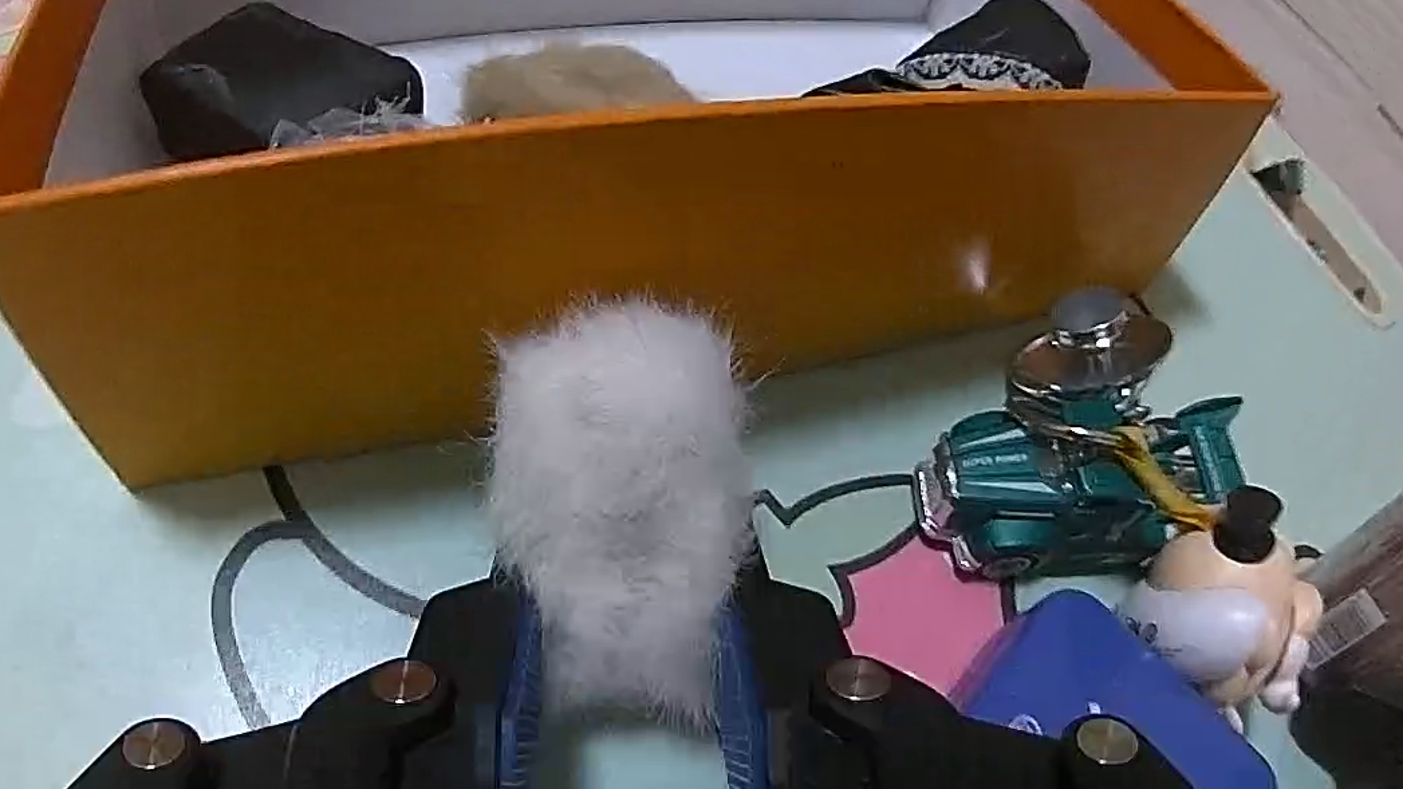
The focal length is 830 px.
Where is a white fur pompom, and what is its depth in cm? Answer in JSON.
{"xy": [617, 490], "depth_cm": 10.2}
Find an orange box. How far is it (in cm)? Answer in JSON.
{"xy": [489, 276], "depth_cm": 10.8}
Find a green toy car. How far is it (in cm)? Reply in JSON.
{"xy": [1067, 490], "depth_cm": 11.9}
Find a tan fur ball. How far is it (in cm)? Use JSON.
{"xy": [570, 82], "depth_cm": 15.7}
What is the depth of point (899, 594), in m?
0.129
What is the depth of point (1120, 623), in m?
0.106
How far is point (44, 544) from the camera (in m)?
0.113
